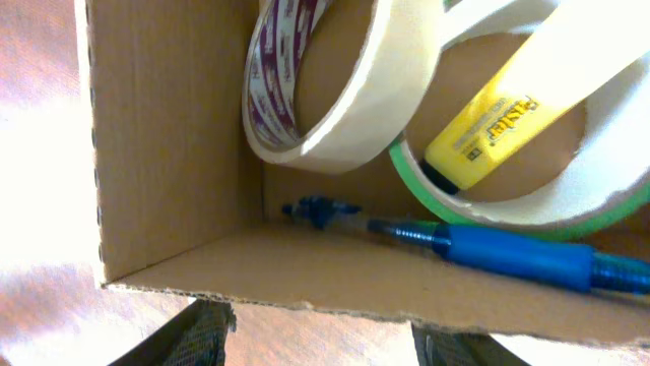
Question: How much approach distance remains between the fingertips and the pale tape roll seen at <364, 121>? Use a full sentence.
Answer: The approach depth from the fingertips to the pale tape roll seen at <364, 121> is about 2.5 cm.

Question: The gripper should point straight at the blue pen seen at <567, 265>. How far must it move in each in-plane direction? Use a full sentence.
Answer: Depth aside, aligning with the blue pen seen at <567, 265> needs a move of 6.7 cm to the right and 1.3 cm up.

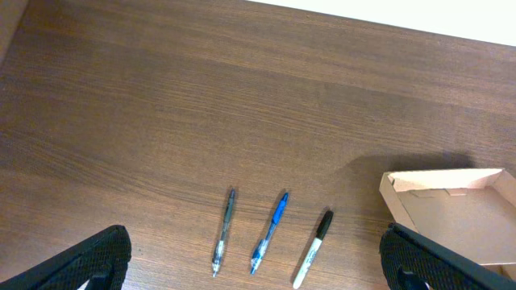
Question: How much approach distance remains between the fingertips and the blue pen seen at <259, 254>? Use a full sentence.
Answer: The approach depth from the fingertips to the blue pen seen at <259, 254> is about 23.7 cm.

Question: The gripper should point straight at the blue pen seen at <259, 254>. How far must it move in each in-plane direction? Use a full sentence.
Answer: Depth aside, aligning with the blue pen seen at <259, 254> needs a move of 0.1 cm to the right and 27.8 cm down.

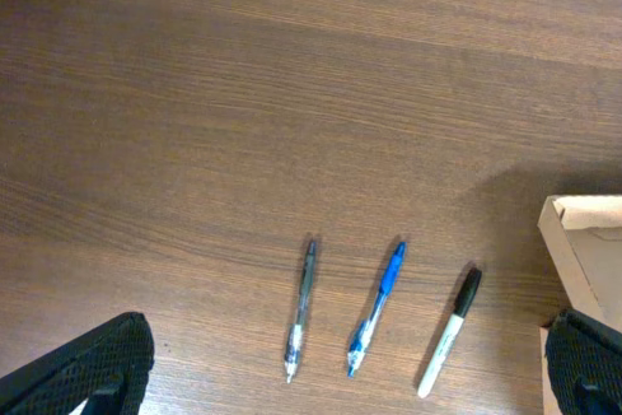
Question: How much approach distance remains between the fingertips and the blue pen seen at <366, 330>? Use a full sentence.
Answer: The approach depth from the fingertips to the blue pen seen at <366, 330> is about 23.9 cm.

